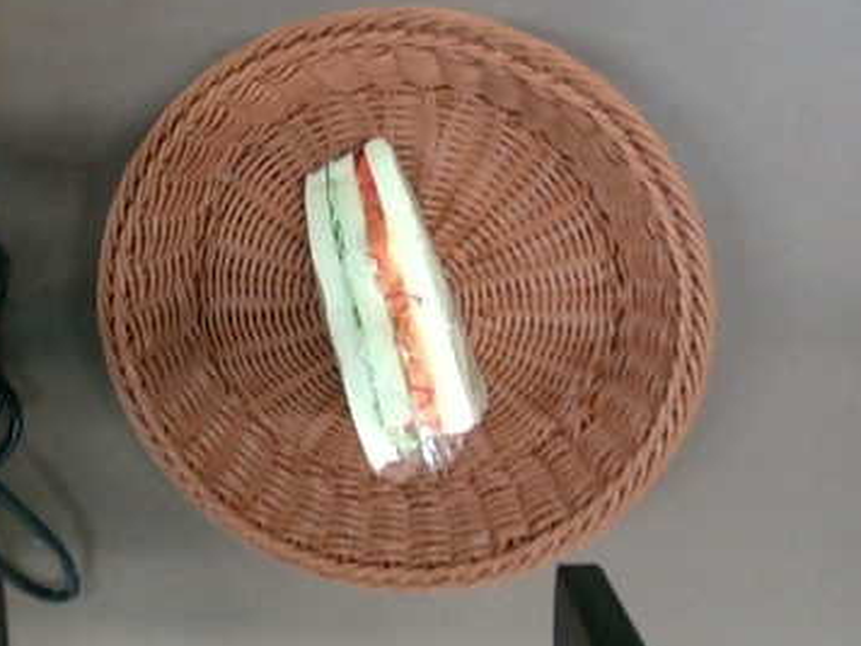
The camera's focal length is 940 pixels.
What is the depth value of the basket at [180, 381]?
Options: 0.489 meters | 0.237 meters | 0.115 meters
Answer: 0.489 meters
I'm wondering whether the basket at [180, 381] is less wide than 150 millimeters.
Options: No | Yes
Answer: No
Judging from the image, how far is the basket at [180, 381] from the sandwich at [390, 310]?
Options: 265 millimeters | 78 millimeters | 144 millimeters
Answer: 144 millimeters
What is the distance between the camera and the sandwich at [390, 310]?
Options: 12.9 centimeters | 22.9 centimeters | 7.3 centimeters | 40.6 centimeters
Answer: 40.6 centimeters
